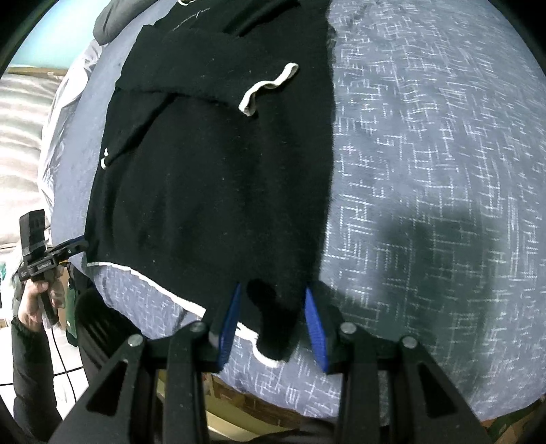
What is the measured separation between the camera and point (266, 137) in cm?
13.9

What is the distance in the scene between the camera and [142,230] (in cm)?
19.3

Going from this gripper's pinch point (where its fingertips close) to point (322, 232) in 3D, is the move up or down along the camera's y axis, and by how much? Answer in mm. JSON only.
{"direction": "up", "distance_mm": 37}

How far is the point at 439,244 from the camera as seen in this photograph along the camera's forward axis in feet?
0.296

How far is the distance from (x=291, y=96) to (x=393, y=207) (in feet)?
0.357

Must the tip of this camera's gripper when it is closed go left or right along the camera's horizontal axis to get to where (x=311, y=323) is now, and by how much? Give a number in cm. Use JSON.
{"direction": "right", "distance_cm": 1.9}

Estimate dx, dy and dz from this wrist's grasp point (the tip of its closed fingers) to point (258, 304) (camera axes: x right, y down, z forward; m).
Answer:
(-0.010, 0.011, 0.006)

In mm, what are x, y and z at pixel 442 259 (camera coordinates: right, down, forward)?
(96, 15, 88)

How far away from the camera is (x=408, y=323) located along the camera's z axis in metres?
0.095

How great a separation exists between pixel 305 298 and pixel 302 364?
49mm

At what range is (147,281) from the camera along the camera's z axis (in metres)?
0.189

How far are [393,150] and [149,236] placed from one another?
224 mm

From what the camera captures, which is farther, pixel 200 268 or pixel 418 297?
pixel 200 268

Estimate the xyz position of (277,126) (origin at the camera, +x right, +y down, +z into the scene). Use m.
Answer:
(0.004, -0.076, 0.136)

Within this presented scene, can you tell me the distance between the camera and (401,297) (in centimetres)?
9.9

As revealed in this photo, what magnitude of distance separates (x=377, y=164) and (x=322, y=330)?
10.0cm

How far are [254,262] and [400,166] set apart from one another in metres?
0.115

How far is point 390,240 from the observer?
4.19 inches

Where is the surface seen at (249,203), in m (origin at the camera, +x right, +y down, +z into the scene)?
(-0.016, -0.021, 0.146)

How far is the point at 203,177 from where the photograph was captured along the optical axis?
16.3 cm

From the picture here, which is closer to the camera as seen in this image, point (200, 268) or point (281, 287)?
point (281, 287)

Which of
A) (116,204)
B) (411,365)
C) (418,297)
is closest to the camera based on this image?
(411,365)

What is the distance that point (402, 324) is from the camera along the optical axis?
9.7cm

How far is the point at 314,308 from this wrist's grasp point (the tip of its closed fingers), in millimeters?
39

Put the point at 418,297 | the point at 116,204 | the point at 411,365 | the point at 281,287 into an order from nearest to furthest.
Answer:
the point at 411,365 < the point at 418,297 < the point at 281,287 < the point at 116,204

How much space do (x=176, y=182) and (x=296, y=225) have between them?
0.122 meters

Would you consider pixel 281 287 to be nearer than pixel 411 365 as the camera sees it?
No
